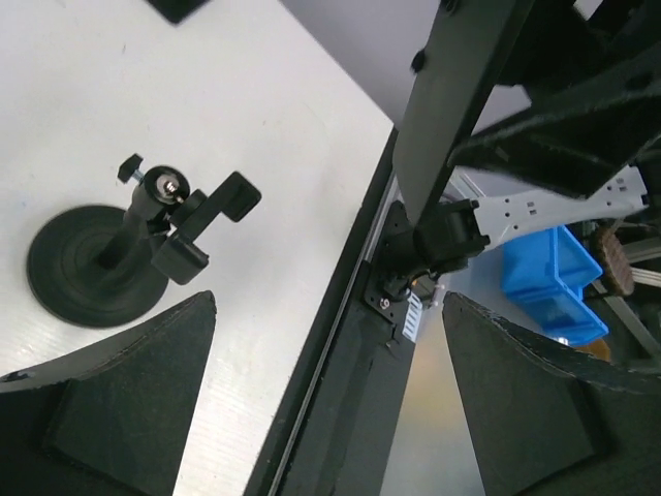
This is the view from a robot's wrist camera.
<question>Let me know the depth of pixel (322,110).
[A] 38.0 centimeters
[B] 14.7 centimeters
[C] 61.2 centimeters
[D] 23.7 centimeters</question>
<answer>[C]</answer>
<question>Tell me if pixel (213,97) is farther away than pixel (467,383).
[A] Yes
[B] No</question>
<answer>[A]</answer>
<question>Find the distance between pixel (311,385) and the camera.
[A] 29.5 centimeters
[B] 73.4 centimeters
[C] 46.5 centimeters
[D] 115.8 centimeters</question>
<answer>[C]</answer>
